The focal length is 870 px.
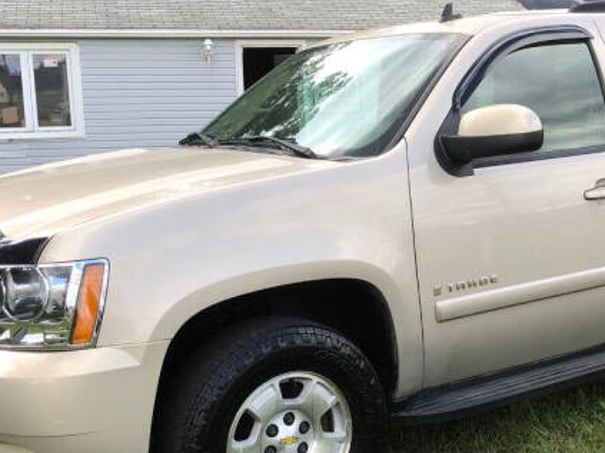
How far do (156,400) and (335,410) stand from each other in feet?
2.08

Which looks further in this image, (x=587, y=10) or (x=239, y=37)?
(x=239, y=37)

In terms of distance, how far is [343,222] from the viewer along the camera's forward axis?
9.92ft

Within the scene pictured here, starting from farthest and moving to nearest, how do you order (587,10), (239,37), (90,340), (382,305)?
(239,37)
(587,10)
(382,305)
(90,340)

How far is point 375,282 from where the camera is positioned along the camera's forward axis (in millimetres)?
3074

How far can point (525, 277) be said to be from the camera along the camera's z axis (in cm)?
337

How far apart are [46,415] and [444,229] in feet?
4.90

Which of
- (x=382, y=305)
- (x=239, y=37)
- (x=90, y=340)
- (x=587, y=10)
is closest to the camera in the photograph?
(x=90, y=340)

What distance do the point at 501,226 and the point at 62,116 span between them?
1271 cm

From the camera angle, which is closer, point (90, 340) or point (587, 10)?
point (90, 340)

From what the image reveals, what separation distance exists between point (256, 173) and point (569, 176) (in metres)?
1.30

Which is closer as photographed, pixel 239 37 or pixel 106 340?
pixel 106 340

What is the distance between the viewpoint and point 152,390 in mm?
2729

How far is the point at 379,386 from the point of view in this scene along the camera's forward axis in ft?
10.2

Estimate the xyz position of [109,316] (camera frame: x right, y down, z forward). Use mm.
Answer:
(-573, 272, 2671)

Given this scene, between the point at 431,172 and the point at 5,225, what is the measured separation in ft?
4.80

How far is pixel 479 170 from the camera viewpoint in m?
3.28

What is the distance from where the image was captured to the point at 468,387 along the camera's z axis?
133 inches

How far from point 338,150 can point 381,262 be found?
502 mm

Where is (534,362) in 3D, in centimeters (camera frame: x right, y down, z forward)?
(97, 57, 355)

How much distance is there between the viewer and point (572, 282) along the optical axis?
349 centimetres

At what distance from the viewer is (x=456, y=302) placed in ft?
10.6

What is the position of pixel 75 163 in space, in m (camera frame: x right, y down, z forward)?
(-0.98, -0.27, 3.94)
